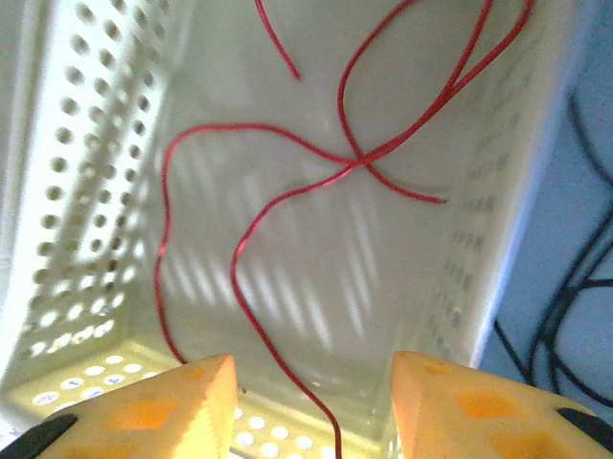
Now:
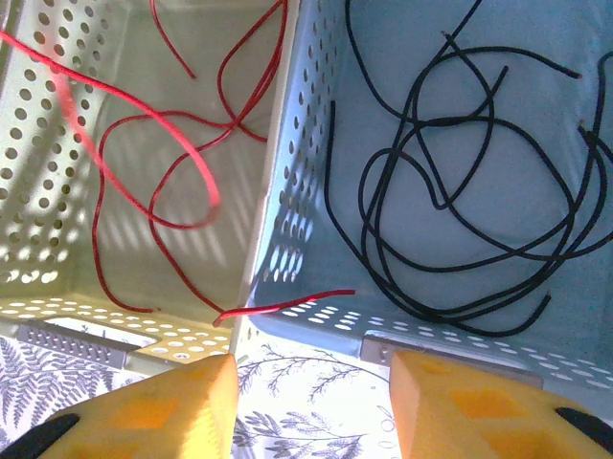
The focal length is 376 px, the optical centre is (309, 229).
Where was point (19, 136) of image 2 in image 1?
[64, 167]
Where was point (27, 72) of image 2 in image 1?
[70, 72]
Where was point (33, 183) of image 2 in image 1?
[83, 224]
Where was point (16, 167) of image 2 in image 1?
[64, 211]
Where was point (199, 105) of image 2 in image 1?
[305, 122]
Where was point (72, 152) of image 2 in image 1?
[127, 172]
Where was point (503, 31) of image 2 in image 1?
out of view
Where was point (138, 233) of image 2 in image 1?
[213, 285]
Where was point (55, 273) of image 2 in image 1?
[110, 323]
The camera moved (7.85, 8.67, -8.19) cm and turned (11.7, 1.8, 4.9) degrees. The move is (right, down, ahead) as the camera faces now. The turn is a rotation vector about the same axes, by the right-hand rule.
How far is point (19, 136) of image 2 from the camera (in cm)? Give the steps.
In image 1: (64, 167)
Lens distortion: small
Without the rotation = (64, 167) rotated by (-11.7, -1.8, -4.9) degrees = (47, 266)
Shift in y = 266 - 136 = 130 px
Pixels from centre = 266 - 229 = 37 px
Depth = (focal length × move down - pixels from centre × move ahead) / shift = (376 × 8.67 - 37 × (-8.19)) / 130 = (3259.92 - (-303.03)) / 130 = 3562.95 / 130 = 27.4 cm
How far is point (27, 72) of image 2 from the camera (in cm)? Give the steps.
In image 1: (70, 72)
Lens distortion: small
Without the rotation = (70, 72) rotated by (-11.7, -1.8, -4.9) degrees = (58, 174)
Shift in y = 174 - 72 = 102 px
Pixels from centre = 174 - 229 = -55 px
Depth = (focal length × move down - pixels from centre × move ahead) / shift = (376 × 8.67 - (-55) × (-8.19)) / 102 = (3259.92 - 450.45) / 102 = 2809.47 / 102 = 27.5 cm
